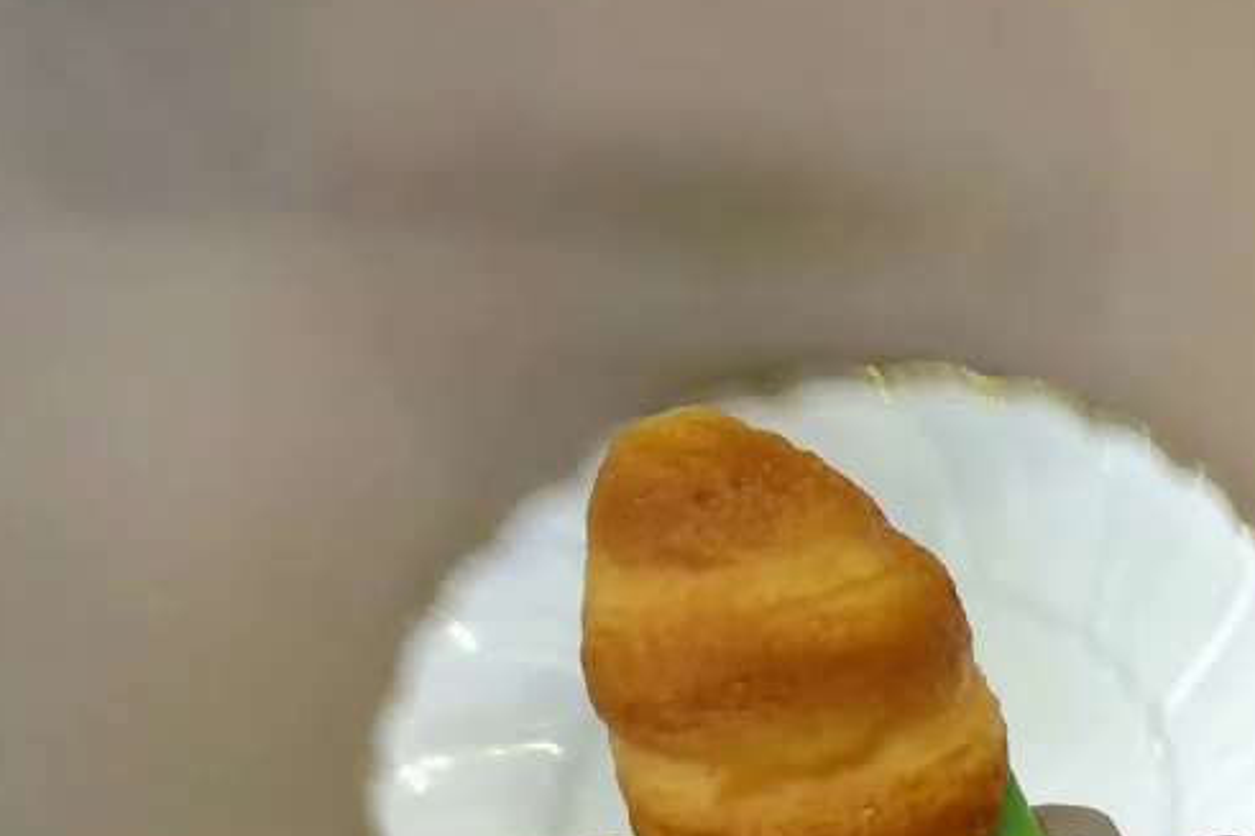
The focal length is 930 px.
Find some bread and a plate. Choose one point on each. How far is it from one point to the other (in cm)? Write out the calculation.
Bread: at (798, 709), depth ≈ 10.0 cm
Plate: at (1138, 625), depth ≈ 17.9 cm
Gap in the image plane ≈ 7.3 cm
Depth gap = 17.9 - 10.0 = 7.9 cm
Straight-line distance = √(gap in the image plane² + depth gap²) = √(7.3² + 7.9²) = 10.8 cm
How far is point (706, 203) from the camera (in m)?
0.165
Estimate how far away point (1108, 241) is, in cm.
16.8
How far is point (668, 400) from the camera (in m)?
0.176
